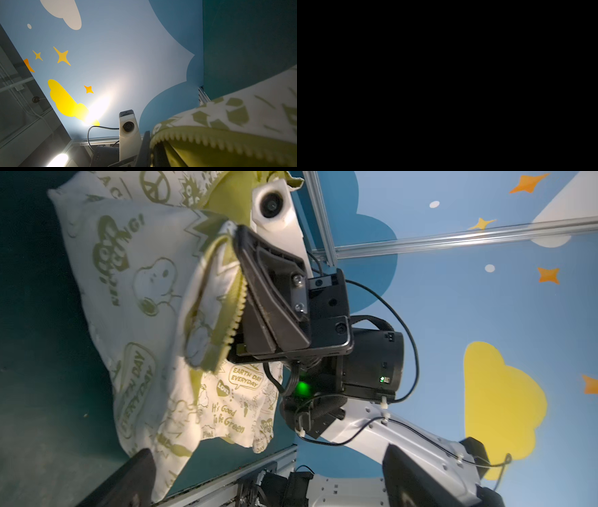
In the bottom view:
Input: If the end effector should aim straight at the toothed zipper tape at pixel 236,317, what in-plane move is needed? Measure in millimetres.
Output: left by 14 mm / up by 43 mm
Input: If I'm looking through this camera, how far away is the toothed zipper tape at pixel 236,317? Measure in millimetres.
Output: 106 mm
